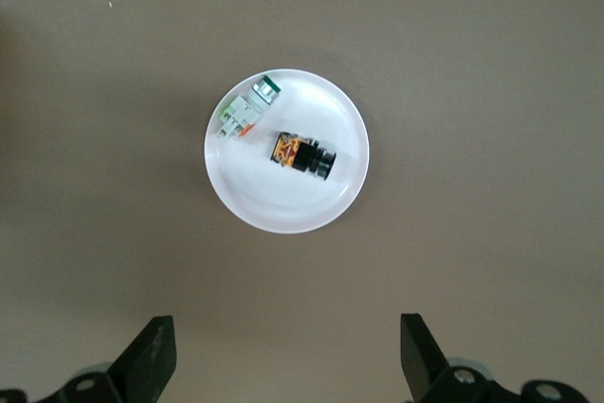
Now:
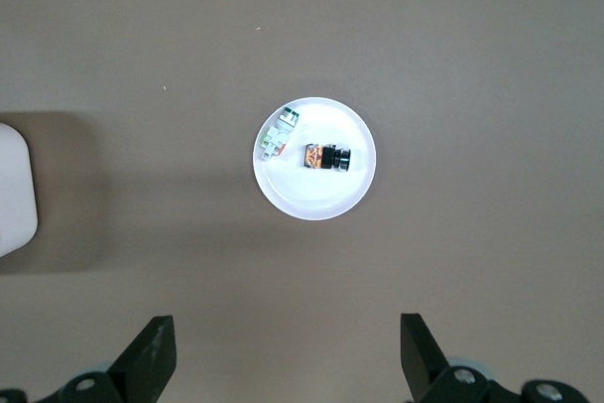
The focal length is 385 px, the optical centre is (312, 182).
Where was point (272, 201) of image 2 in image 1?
[221, 195]
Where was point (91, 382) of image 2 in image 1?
on the gripper
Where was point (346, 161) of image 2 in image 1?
[327, 167]
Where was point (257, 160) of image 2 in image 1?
[212, 135]
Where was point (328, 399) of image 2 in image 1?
out of view
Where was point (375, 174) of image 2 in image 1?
[361, 191]
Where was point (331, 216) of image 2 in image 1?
[295, 231]
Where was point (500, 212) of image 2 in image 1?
[502, 278]
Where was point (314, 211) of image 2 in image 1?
[275, 220]
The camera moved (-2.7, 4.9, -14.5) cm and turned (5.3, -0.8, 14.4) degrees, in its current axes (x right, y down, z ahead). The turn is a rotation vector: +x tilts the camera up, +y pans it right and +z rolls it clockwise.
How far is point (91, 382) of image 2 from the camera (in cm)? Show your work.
Same point in image 1: it moves with the camera, so can't triangulate
Depth by eye ≈ 10.4 cm
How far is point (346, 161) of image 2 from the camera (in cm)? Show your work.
Same point in image 1: (327, 167)
Lens distortion: small
Without the rotation = (327, 167) rotated by (-5.3, 0.8, -14.4) degrees = (333, 198)
Disparity in y = 198 - 161 = 37 px
Pixels from centre = 198 - 182 = 16 px
Depth = (focal length · move down - pixels from centre · move ahead) / disparity = (385 · 4.9 - 16 · (-14.5)) / 37 = (1886.5 - (-232)) / 37 = 2118.5 / 37 = 57.3 cm
